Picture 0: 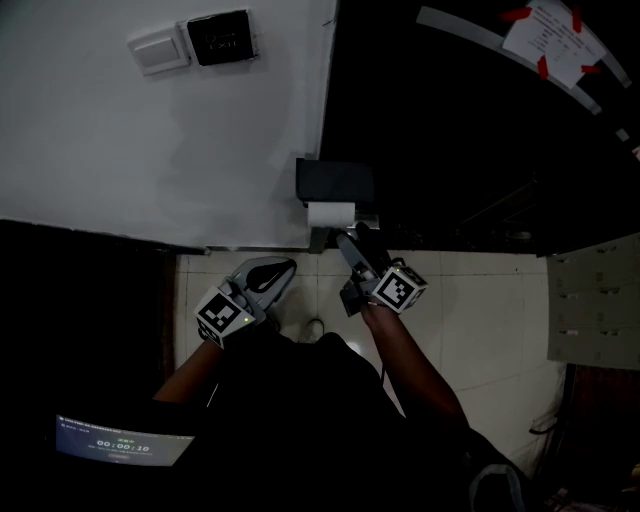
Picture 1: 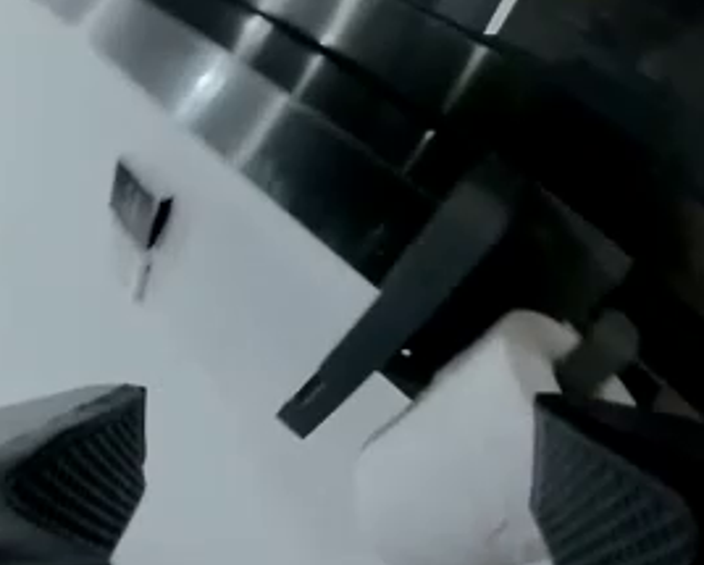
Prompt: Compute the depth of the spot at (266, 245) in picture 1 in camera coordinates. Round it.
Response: 35 centimetres

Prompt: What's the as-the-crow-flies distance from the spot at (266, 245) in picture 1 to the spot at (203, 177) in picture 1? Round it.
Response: 10 centimetres

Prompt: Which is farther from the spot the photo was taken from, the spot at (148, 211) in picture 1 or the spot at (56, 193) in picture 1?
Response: The spot at (56, 193) in picture 1

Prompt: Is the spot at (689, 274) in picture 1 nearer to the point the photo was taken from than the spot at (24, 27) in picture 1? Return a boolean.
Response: True

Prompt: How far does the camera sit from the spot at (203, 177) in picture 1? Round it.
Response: 36 centimetres

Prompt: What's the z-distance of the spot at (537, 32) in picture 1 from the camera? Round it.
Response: 33 centimetres

